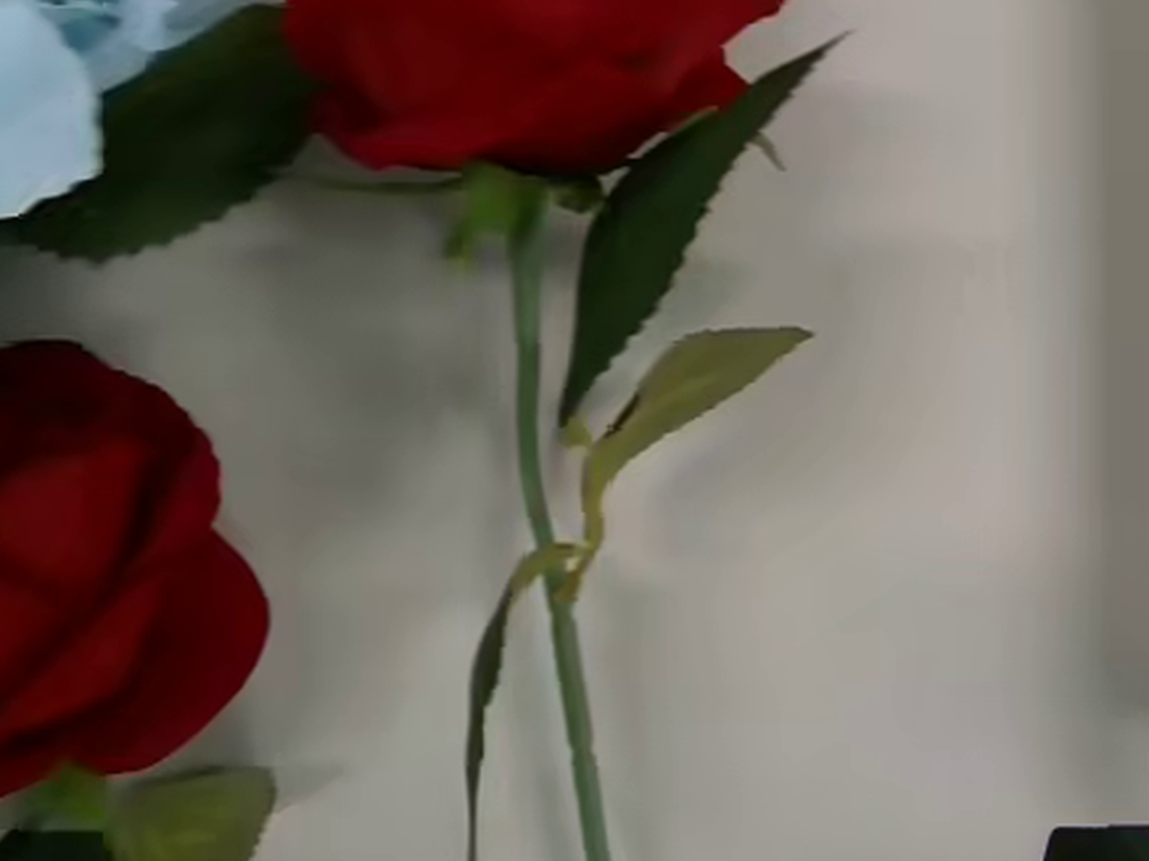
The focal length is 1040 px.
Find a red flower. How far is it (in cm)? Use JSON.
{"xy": [80, 569], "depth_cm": 17.6}
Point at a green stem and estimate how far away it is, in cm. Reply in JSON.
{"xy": [569, 664], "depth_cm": 22.4}
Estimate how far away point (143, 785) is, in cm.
23.3
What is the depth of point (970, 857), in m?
0.228
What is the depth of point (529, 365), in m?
0.218
